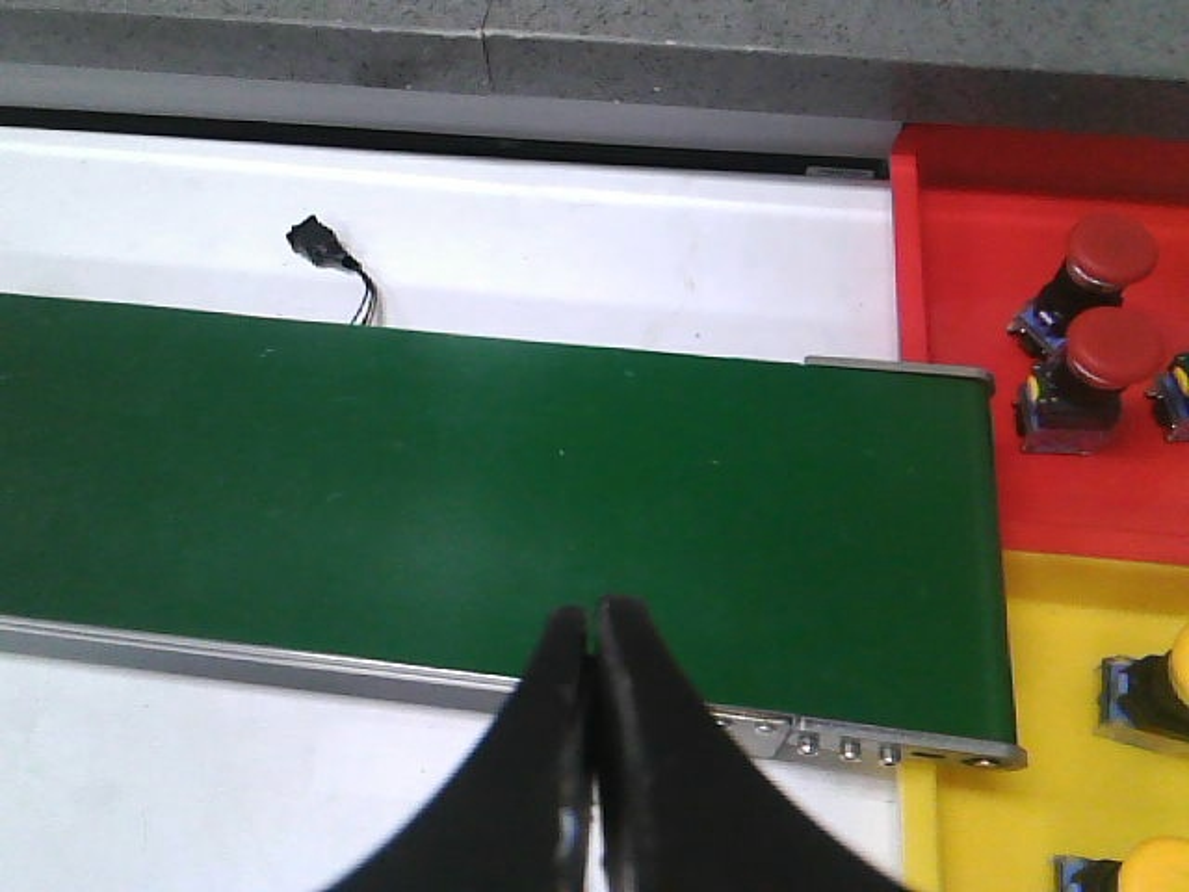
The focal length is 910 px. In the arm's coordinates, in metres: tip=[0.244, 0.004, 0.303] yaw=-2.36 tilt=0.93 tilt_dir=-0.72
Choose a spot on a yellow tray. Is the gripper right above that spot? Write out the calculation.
Yellow tray: pixel (1091, 798)
Going straight down, the gripper lands at: (672, 879)
Error right in the image: about 0.163 m
Error up in the image: about 0.028 m
Image right, in the arm's axes = (cos(yaw), sin(yaw)) = (cos(-2.36), sin(-2.36)) = (-0.710, -0.704)
Image up, in the arm's axes = (-sin(yaw), cos(yaw)) = (0.704, -0.710)
Move = error right * image right + error up * image up = 0.163 * (-0.710, -0.704) + 0.028 * (0.704, -0.710) = (-0.096, -0.135) m
New position = tip + move = (0.244, 0.004) + (-0.096, -0.135) = (0.148, -0.131) m
Distance to move = sqrt((-0.096)^2 + (-0.135)^2) = 0.166 m
Lined up (within 0.02 m)? 0.166 >= 0.02, so no
